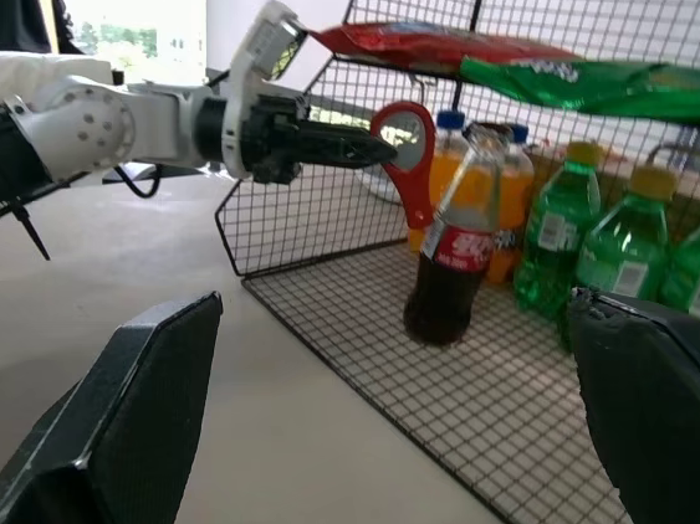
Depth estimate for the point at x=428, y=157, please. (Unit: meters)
About 0.372 m
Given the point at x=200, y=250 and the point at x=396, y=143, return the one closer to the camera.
The point at x=396, y=143
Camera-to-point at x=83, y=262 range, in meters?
About 0.458 m
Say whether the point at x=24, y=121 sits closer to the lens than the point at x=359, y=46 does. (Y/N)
Y
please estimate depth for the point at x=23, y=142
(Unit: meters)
About 0.295 m
